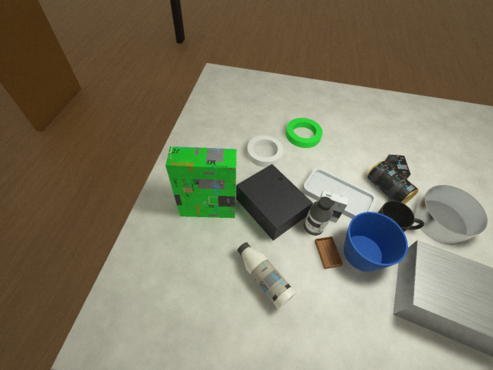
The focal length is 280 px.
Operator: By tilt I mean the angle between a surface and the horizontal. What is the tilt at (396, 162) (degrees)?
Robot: 1 deg.
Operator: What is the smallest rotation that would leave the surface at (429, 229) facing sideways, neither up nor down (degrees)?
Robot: 6 deg.
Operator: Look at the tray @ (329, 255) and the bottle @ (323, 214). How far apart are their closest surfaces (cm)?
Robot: 1.3 cm.
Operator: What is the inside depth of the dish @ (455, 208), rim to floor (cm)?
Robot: 6.2 cm.
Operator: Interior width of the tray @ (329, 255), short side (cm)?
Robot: 4.0 cm.
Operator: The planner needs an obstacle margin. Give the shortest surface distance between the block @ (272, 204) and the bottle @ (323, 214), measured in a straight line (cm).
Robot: 0.6 cm.
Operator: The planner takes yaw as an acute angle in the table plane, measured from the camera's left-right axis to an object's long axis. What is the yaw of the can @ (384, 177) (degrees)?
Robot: 57 deg.
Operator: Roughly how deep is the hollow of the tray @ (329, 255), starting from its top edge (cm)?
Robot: 1.2 cm.
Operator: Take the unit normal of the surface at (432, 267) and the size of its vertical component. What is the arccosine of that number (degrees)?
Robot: 0 deg.
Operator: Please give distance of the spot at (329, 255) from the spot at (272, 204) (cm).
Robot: 18.3 cm.
